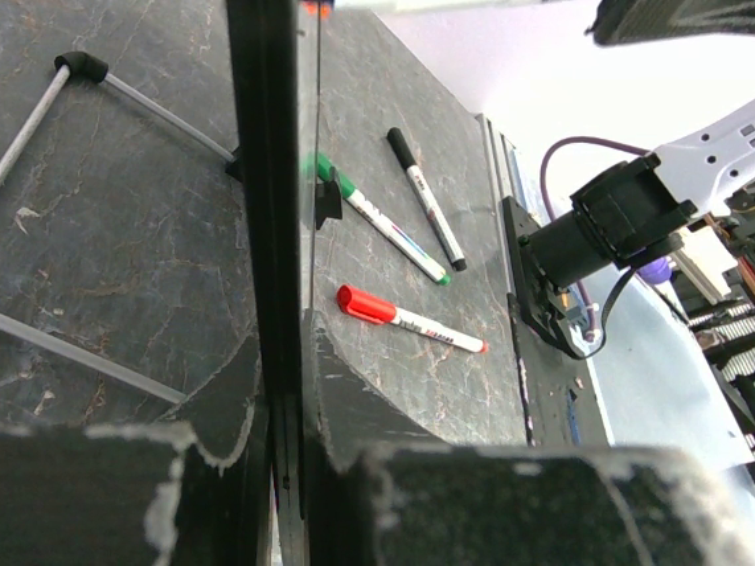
The camera sees the marker @ (x=448, y=241) at a depth of 46 cm.
Compared with the fingertips, the marker @ (x=448, y=241) sits off to the side by 13 cm right.
